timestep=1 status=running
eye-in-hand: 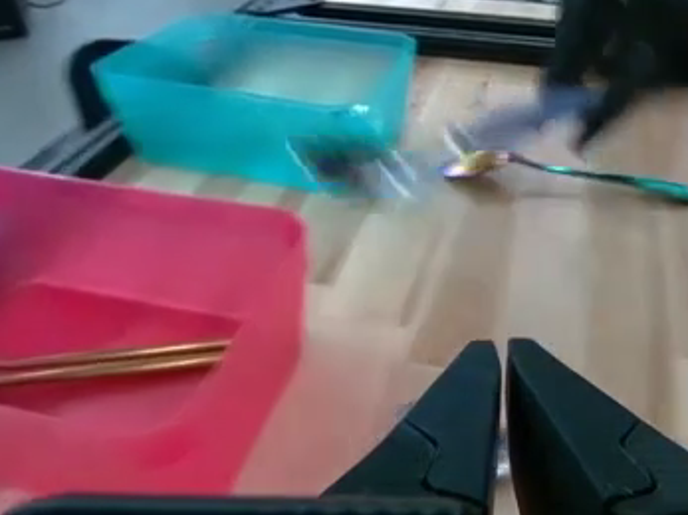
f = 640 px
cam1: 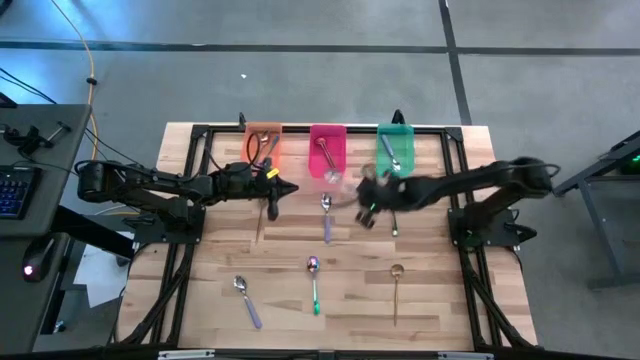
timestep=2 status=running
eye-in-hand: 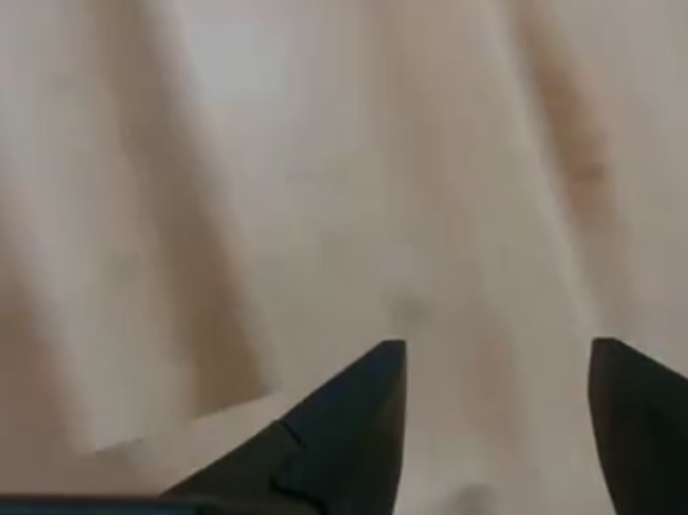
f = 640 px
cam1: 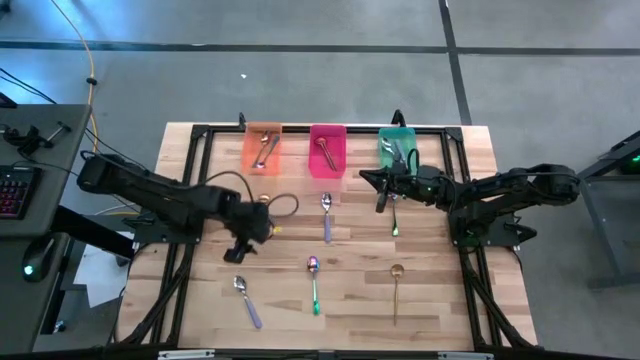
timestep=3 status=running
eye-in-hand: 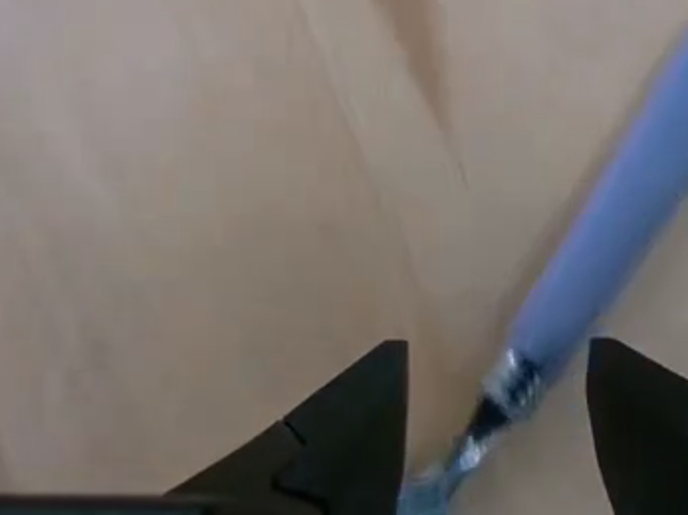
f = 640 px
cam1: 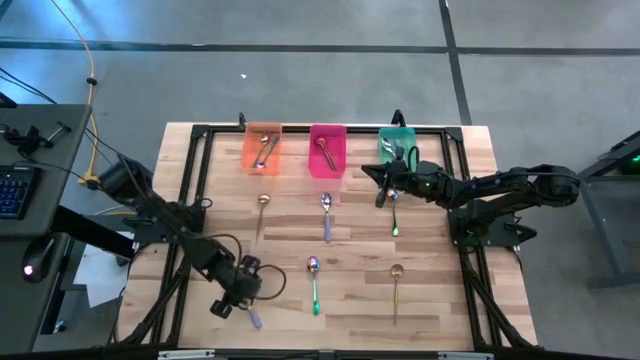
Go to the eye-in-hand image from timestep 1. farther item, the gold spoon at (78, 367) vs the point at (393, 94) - The point at (393, 94)
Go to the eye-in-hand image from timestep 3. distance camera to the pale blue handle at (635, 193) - 122 mm
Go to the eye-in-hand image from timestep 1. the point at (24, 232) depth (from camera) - 358 mm
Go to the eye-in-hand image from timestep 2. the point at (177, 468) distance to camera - 161 mm
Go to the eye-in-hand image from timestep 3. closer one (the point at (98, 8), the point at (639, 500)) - The point at (639, 500)
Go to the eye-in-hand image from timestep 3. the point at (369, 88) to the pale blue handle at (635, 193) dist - 57 mm
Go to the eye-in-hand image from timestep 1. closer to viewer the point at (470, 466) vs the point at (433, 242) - The point at (470, 466)
